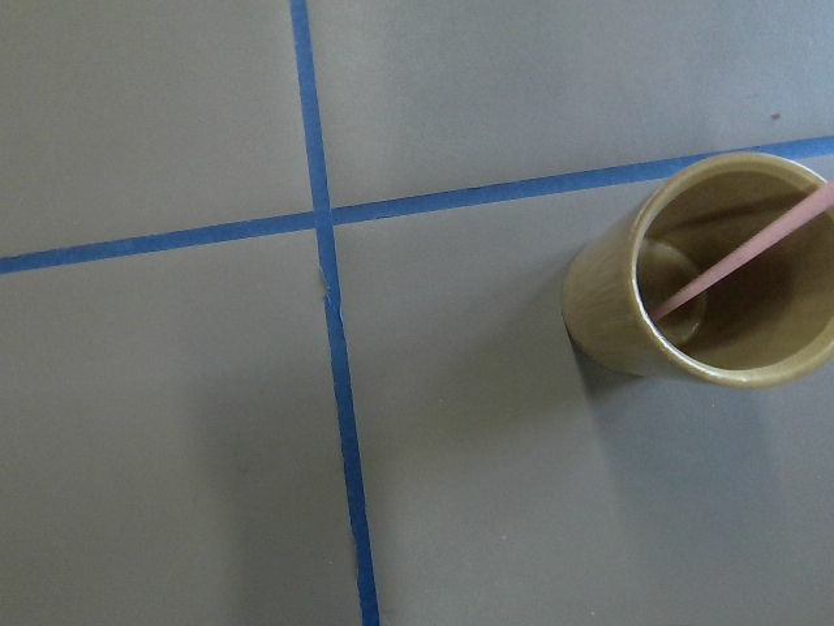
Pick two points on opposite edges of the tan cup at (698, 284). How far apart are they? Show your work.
Actual size ≈ 7.7 cm
Opposite edges: (698, 162), (698, 378)
Apparent size = 378 − 162 = 216 px
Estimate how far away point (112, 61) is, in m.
0.365
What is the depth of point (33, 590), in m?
0.352
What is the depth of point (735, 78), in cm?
34.2
